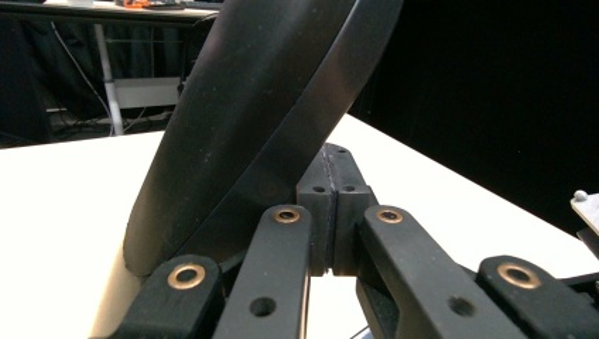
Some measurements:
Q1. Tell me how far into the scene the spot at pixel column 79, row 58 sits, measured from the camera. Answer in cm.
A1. About 172.9 cm.

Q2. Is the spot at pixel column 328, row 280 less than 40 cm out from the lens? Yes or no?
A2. Yes.

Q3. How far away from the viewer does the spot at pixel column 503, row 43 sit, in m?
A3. About 1.007 m.

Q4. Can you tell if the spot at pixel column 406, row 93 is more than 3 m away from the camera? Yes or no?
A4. No.

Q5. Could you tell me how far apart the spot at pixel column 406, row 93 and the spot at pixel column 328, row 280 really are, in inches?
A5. About 51.9 in.

